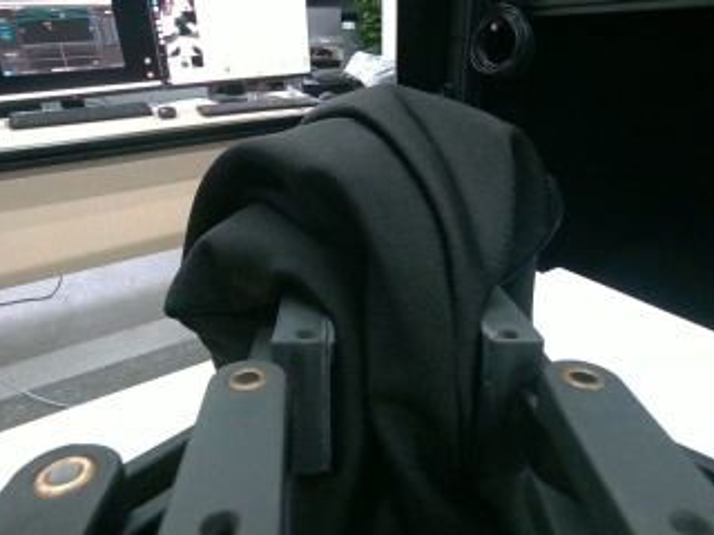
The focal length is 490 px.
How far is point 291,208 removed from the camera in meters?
0.10

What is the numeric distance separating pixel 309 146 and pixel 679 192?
46.12 inches

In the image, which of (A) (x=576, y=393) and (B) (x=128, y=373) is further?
(B) (x=128, y=373)

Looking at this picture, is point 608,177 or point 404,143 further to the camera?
point 608,177

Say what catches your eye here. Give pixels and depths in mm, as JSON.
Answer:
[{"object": "cloth", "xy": [375, 244], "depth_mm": 84}]

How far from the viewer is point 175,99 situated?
1831 millimetres

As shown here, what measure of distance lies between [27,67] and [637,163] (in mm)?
1815

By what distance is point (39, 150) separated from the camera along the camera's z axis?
102.0cm

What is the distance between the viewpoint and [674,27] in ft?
3.15

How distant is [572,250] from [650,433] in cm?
135.1

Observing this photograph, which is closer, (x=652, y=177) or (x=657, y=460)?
(x=657, y=460)

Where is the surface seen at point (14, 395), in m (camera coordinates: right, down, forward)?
(-1.075, 0.403, 1.480)

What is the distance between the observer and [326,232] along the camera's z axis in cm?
9.2

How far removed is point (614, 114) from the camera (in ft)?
3.64

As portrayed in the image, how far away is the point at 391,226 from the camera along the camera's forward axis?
0.277 ft

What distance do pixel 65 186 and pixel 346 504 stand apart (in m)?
1.60

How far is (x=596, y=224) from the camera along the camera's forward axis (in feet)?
3.98

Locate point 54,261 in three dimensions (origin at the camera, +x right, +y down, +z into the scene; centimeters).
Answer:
(-94.5, -1.8, 148.1)
